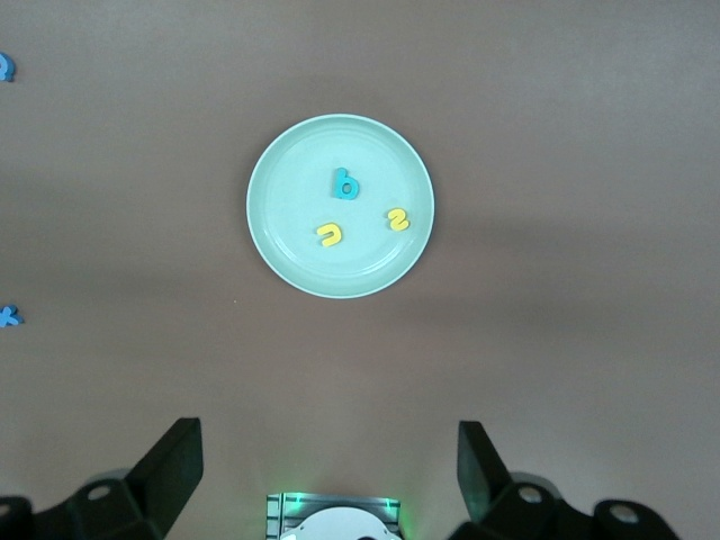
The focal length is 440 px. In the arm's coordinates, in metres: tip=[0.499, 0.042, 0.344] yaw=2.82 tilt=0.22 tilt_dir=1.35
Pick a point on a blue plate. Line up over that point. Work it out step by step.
Blue plate: pixel (341, 203)
Going straight down, the gripper lands at: (342, 225)
Error right in the picture ≈ 0.000 m
Error up in the picture ≈ 0.025 m
Picture right, in the arm's axes = (cos(yaw), sin(yaw)) = (cos(2.82), sin(2.82)) = (-0.949, 0.316)
Picture up, in the arm's axes = (-sin(yaw), cos(yaw)) = (-0.316, -0.949)
Move = error right × picture right + error up × picture up = 0.000 × (-0.949, 0.316) + 0.025 × (-0.316, -0.949) = (-0.008, -0.024) m
Goal = tip + move = (0.499, 0.042) + (-0.008, -0.024) = (0.491, 0.018) m
Length of the move = √((-0.008)² + (-0.024)²) = 0.025 m
Lined up already (within 0.02 m)? 0.025 ≥ 0.02, so no
